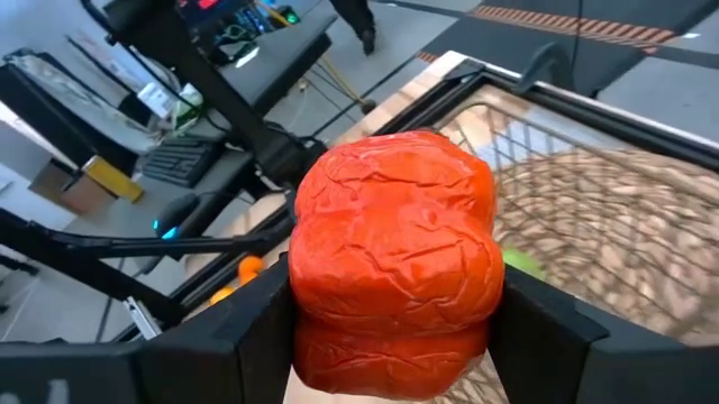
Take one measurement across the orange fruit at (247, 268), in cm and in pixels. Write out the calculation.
Physical size ~ 4.6 cm
Edges: (238, 275), (261, 259)
Size in pixels = sqrt((261 - 238)**2 + (275 - 259)**2) = 28 px
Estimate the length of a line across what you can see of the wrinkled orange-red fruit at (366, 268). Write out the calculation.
Physical size ~ 4.7 cm
Edges: (290, 272), (502, 261)
Size in pixels = sqrt((502 - 290)**2 + (272 - 261)**2) = 212 px
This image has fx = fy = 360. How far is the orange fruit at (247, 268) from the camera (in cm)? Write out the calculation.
Depth = focal length * physical size / size in pixels = 360 * 4.6 / 28 = 59.1 cm
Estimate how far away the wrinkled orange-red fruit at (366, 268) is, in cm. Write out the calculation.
Depth = focal length * physical size / size in pixels = 360 * 4.7 / 212 = 8.0 cm
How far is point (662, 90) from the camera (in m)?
1.417
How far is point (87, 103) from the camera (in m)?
4.771
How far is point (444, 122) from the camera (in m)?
0.640
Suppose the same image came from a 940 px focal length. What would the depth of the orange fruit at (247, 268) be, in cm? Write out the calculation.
Depth = focal length * physical size / size in pixels = 940 * 4.6 / 28 = 154.4 cm
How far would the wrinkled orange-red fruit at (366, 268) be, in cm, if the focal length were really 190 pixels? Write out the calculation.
Depth = focal length * physical size / size in pixels = 190 * 4.7 / 212 = 4.2 cm
